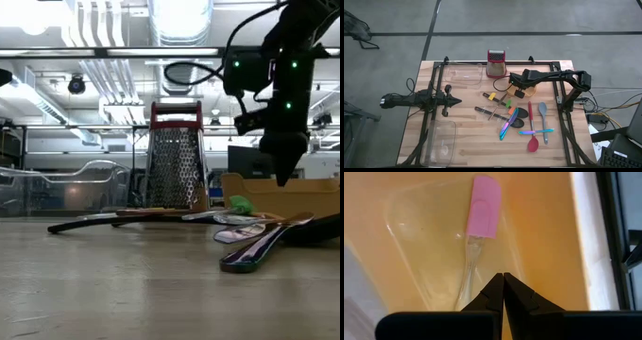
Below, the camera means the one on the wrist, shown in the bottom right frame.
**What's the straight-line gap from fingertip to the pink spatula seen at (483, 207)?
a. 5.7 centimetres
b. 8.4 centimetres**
b

